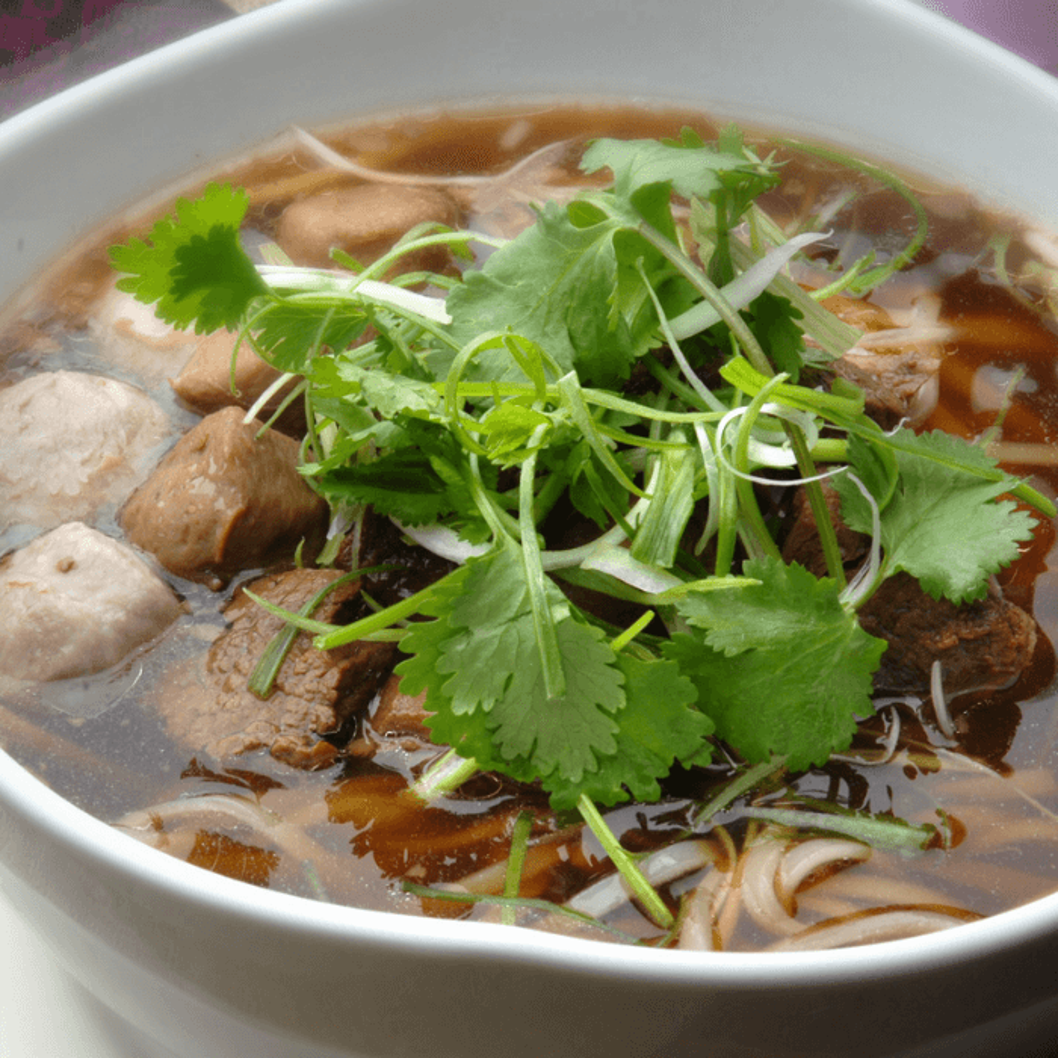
Next, the distance between the braised beef chunk at (922, 618) and the cilantro stem at (537, 581).
About 63 millimeters.
how far between the surface at (803, 312) and the beef slice at (295, 688)
About 94 millimeters.
What distance is the cilantro stem at (537, 581) from the camera at?
237 millimeters, roughly.
Is the beef slice at (295, 688) in excess of 600 millimeters from the lens?
no
Is the surface at (105, 232) more than 210 millimeters from where the picture was taken?
yes
At what distance from the camera does the braised beef chunk at (922, 618) appear?
That's 267 millimeters.
